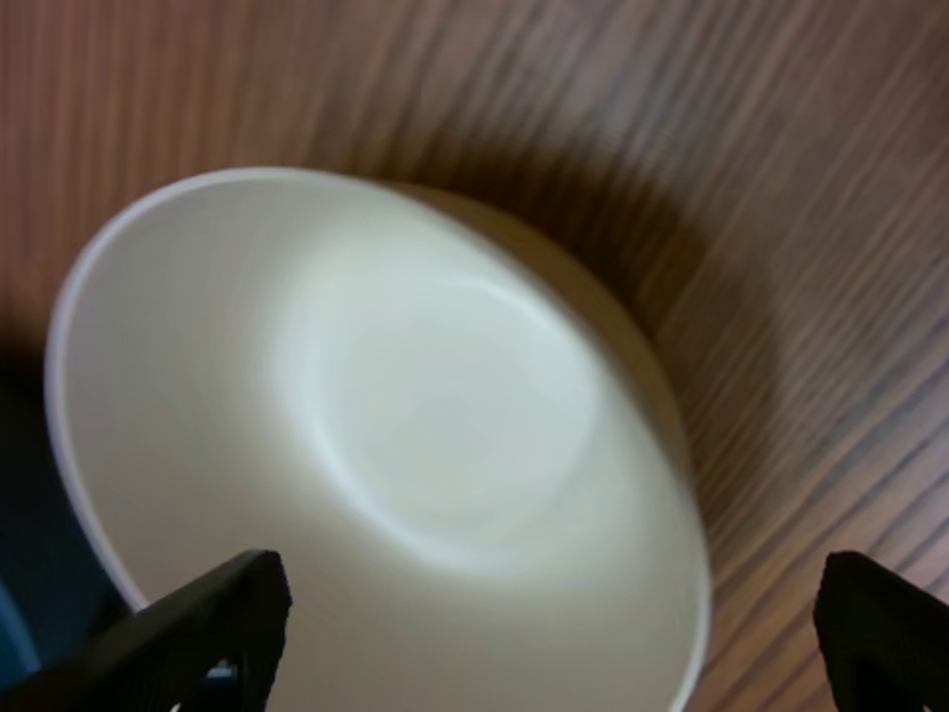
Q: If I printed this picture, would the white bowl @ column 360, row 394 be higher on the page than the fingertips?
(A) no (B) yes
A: (B) yes
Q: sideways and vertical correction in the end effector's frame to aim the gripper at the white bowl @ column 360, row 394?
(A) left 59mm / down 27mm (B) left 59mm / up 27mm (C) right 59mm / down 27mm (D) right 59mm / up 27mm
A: (A) left 59mm / down 27mm
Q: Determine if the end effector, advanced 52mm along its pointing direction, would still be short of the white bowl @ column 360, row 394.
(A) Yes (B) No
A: (A) Yes
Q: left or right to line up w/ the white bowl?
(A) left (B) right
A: (A) left
